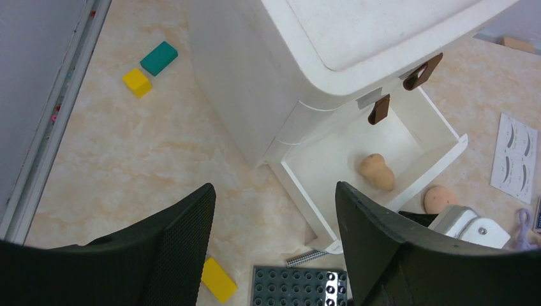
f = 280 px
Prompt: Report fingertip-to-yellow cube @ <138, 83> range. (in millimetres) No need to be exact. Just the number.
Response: 309

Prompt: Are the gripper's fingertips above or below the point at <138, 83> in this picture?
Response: below

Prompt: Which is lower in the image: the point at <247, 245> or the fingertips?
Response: the point at <247, 245>

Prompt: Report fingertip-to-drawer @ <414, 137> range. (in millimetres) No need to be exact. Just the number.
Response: 378

